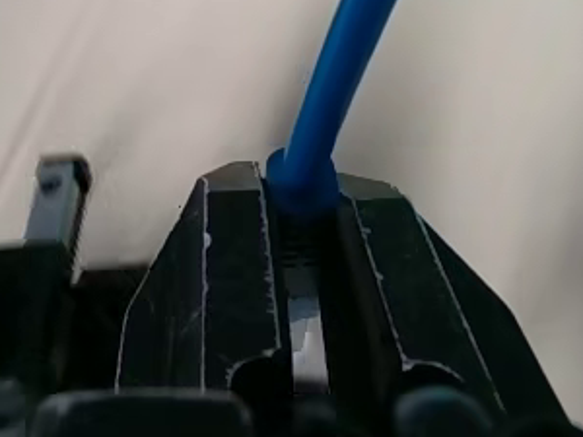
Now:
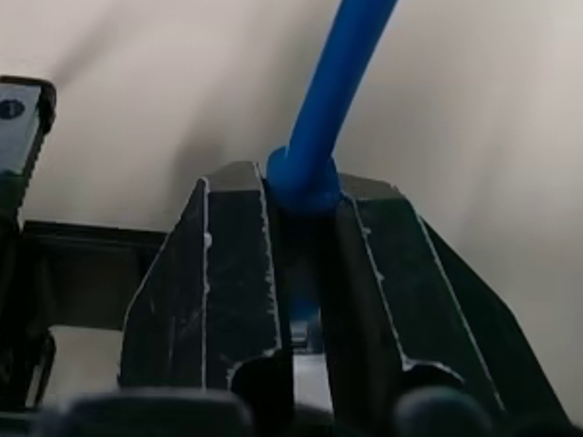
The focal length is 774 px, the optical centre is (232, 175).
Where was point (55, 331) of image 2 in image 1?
hidden
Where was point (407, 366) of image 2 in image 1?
on the gripper
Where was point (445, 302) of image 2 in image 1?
on the gripper
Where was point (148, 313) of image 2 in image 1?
on the gripper
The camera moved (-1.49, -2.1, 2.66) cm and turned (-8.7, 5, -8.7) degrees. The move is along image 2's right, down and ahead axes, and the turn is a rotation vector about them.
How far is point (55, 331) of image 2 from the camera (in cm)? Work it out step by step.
In image 1: hidden, so can't triangulate
Depth by eye ≈ 15.9 cm
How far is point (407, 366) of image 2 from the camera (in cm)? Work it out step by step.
In image 1: it moves with the camera, so can't triangulate
Depth by eye ≈ 6.5 cm
